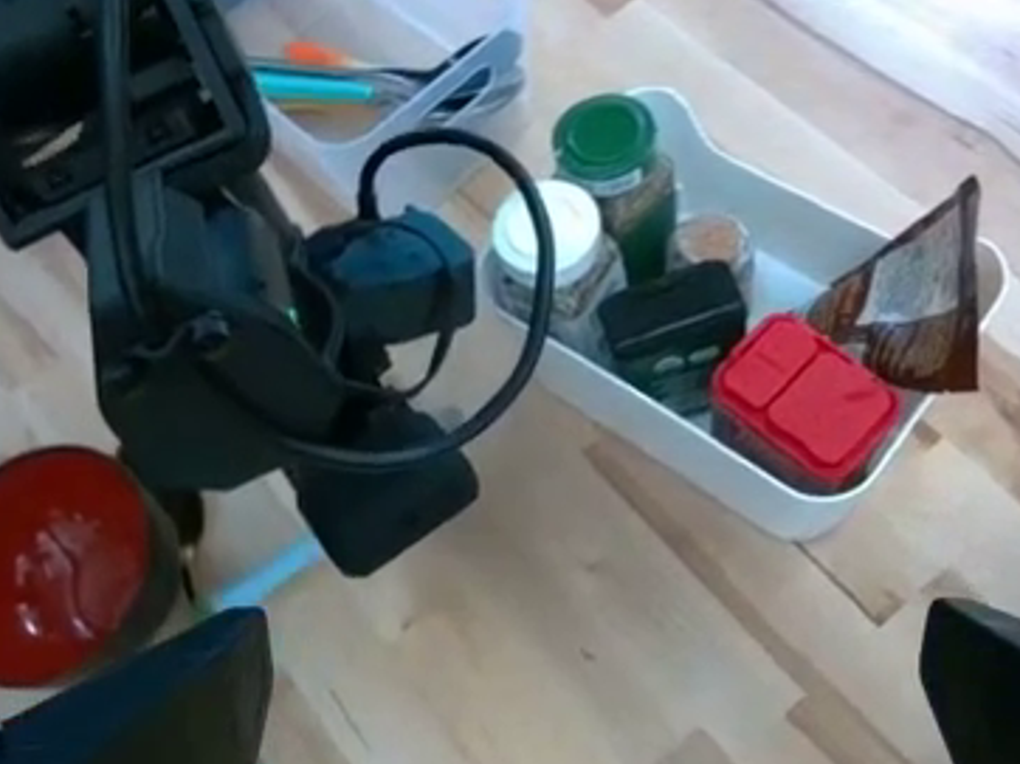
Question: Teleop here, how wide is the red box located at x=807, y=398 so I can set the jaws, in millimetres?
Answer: The red box located at x=807, y=398: about 67 mm.

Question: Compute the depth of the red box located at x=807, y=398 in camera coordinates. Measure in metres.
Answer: Close to 0.353 m.

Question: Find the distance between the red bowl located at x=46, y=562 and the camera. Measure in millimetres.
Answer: About 440 mm from the camera.

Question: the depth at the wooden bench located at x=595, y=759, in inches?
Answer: Looks like 15.9 in.

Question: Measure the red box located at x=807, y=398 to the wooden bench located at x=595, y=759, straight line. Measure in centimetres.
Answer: About 18.0 cm apart.

